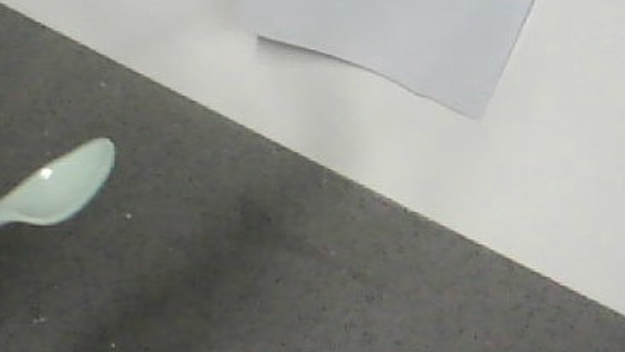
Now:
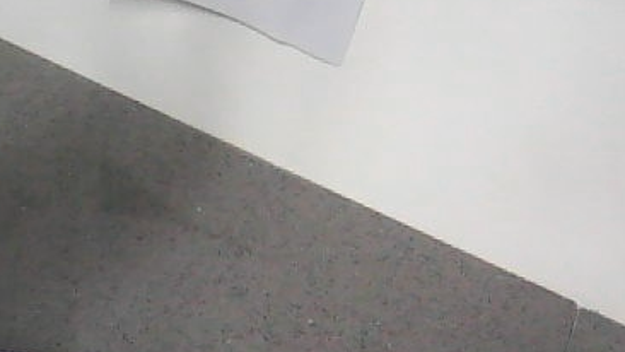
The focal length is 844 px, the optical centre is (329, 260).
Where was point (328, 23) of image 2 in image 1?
[468, 76]
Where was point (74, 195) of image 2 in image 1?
[216, 236]
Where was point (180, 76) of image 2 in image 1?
[319, 121]
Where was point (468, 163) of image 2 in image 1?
[606, 217]
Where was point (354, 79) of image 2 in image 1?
[491, 130]
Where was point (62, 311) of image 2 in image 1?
[203, 351]
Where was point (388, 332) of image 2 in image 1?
out of view
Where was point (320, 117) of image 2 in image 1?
[454, 165]
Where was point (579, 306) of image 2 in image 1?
out of view
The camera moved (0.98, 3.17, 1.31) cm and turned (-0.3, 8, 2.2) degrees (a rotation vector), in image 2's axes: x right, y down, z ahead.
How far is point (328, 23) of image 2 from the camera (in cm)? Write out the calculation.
Same point in image 1: (468, 76)
Lens distortion: small
Corrected for the turn = (468, 76) rotated by (0.3, -8, -2.2) degrees = (342, 71)
Shift in y = 71 - 23 = 48 px
Pixels from centre = 71 - 260 = -189 px
Depth = (focal length · move down - pixels from centre · move ahead) / shift = (844 · 3.17 - (-189) · 1.31) / 48 = (2675.48 - (-247.59)) / 48 = 2923.07 / 48 = 60.9 cm
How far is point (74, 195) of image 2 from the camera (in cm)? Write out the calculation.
Same point in image 1: (216, 236)
Lens distortion: small
Corrected for the turn = (216, 236) rotated by (0.3, -8, -2.2) degrees = (92, 238)
Shift in y = 238 - 195 = 43 px
Pixels from centre = 238 - 260 = -22 px
Depth = (focal length · move down - pixels from centre · move ahead) / shift = (844 · 3.17 - (-22) · 1.31) / 43 = (2675.48 - (-28.82)) / 43 = 2704.3 / 43 = 62.9 cm
